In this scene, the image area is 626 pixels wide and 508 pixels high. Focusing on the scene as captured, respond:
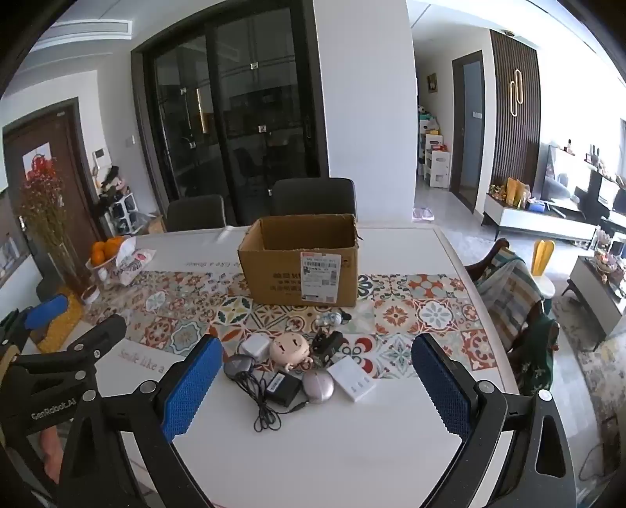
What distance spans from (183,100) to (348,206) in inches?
64.89

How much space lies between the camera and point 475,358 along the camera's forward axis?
1.161 feet

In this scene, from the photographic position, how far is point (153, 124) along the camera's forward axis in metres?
1.405

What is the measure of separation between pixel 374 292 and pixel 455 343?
21.4 centimetres

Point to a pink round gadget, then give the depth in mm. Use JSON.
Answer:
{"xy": [290, 349], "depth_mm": 386}

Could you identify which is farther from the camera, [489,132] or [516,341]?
[489,132]

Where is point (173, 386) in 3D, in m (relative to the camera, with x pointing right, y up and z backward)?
(-0.051, -0.042, -0.068)

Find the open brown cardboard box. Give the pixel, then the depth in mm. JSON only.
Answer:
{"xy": [299, 266], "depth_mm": 453}

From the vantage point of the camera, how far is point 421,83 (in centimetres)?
319.4

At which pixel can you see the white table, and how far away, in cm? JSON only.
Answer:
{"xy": [313, 457], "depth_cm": 26.4}

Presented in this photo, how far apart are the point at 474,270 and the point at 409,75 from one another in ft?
4.100

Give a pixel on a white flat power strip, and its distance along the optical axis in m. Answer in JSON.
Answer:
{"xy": [351, 378], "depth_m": 0.351}

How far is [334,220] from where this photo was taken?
0.537m

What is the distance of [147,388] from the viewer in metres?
0.063

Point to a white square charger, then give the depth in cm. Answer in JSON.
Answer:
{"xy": [255, 349], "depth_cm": 39.9}

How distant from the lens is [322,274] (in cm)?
45.8

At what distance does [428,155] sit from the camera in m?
3.189

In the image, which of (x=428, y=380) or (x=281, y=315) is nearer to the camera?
(x=428, y=380)

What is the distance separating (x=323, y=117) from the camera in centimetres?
126.5

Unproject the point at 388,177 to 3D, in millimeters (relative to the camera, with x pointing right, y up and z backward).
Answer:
(473, 605, -1455)

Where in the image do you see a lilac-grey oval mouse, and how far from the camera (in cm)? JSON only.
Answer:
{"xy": [319, 386], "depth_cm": 33.4}

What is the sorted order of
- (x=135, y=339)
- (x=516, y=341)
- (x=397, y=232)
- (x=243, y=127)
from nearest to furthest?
(x=516, y=341)
(x=135, y=339)
(x=397, y=232)
(x=243, y=127)

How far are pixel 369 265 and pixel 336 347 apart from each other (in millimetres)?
273
